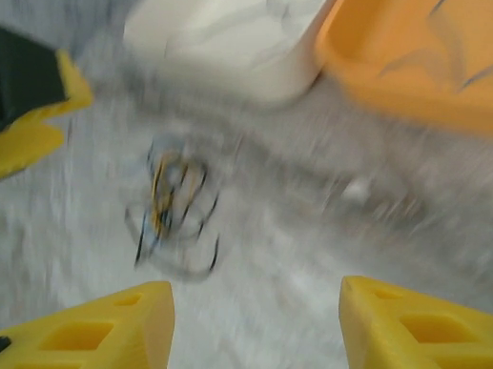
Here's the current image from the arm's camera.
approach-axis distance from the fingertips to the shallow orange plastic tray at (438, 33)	31.7 cm
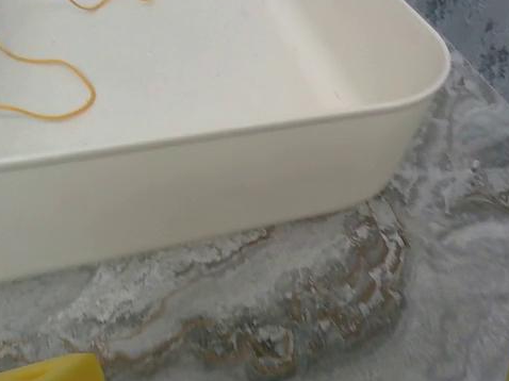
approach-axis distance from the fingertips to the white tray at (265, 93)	21.6 cm
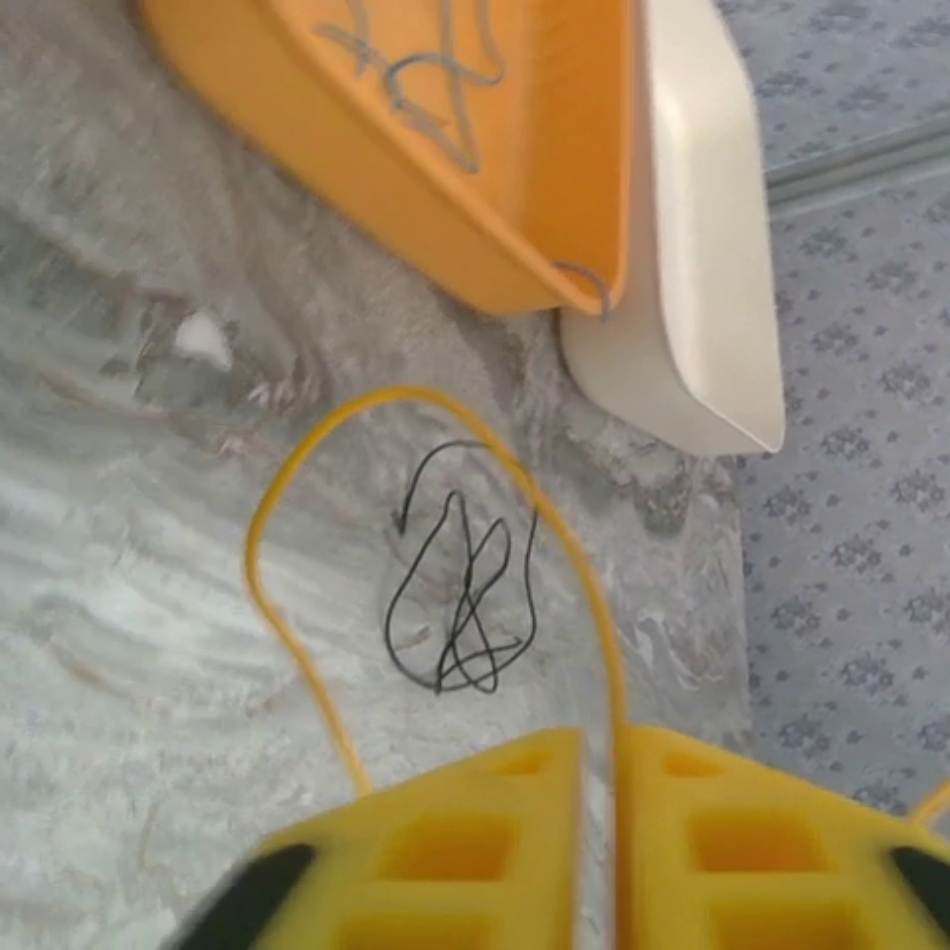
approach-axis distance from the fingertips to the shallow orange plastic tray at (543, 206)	38.5 cm
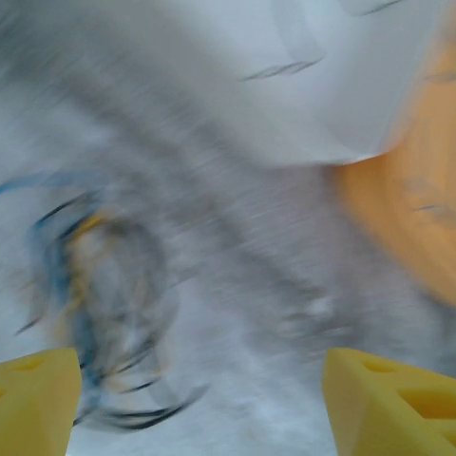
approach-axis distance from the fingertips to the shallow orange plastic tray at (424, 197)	27.4 cm
